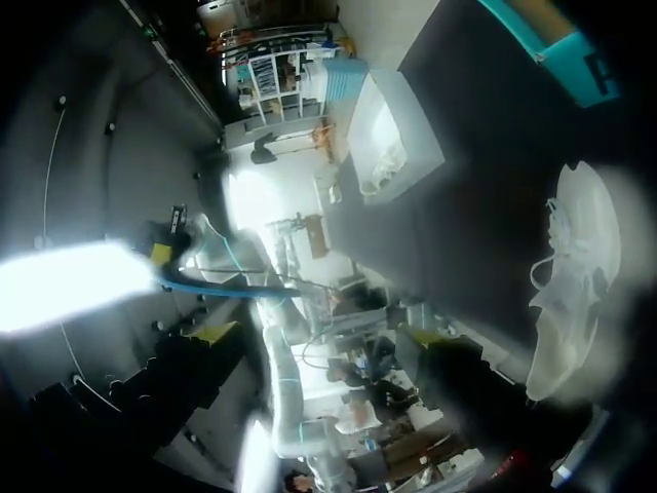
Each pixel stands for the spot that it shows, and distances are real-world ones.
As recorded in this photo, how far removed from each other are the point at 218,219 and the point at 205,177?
1.121 metres

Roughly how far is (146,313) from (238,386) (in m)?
2.361

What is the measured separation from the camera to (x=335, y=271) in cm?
453.7

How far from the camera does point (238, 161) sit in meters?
4.547

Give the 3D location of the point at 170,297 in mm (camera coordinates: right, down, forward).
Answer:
(-2425, 772, 2823)

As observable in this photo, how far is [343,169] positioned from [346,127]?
258.4 centimetres

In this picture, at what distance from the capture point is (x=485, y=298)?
35.7 cm

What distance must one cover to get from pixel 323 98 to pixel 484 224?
102.83 inches

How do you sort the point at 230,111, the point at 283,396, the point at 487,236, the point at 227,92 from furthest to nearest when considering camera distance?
the point at 230,111, the point at 227,92, the point at 283,396, the point at 487,236

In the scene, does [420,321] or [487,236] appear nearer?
[487,236]

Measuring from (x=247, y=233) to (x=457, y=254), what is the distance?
52.1 cm

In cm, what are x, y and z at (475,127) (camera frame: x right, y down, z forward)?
(28.1, -22.1, 27.3)

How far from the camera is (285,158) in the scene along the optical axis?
4608 mm

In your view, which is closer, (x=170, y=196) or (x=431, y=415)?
(x=431, y=415)

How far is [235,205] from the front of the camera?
454.7cm

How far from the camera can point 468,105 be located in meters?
0.263

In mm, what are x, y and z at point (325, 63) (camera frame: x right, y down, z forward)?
(49, -2098, 1774)

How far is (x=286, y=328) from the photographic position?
671 mm

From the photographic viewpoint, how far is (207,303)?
381.1cm

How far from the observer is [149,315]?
2232 millimetres

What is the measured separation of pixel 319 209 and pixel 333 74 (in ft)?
9.838

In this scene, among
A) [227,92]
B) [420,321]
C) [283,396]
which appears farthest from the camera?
[227,92]

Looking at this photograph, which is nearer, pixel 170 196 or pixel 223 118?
pixel 170 196
